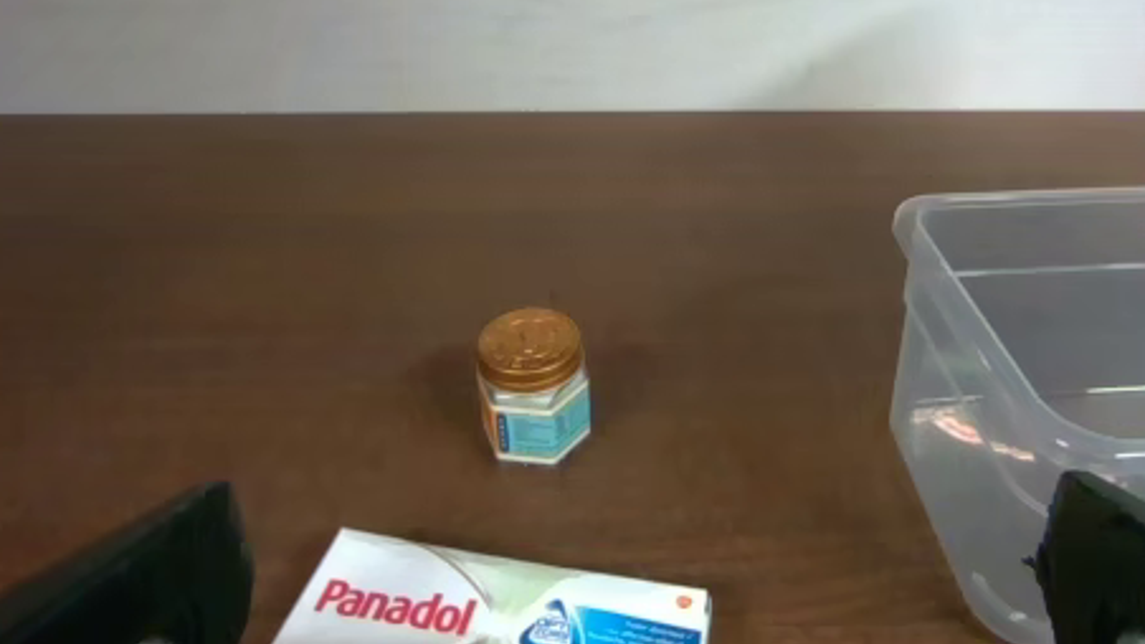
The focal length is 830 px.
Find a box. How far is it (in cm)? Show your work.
Location: (416, 612)
Edges: (295, 607), (710, 607)
Span in pixels = 710 − 295 = 415 px
Physical span ≈ 12.2 cm
Depth = focal length × physical span / span in pixels = 830 × 12.2 / 415 = 24.4 cm
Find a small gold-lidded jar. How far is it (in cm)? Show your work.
Location: (530, 343)
Edges: (525, 310), (542, 462)
Span in pixels = √((542 − 525)² + (462 − 310)²) = 153 px
Physical span ≈ 5.9 cm
Depth = focal length × physical span / span in pixels = 830 × 5.9 / 153 = 32.0 cm
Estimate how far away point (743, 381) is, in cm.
36.8
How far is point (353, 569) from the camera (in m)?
0.251
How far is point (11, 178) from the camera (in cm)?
52.6
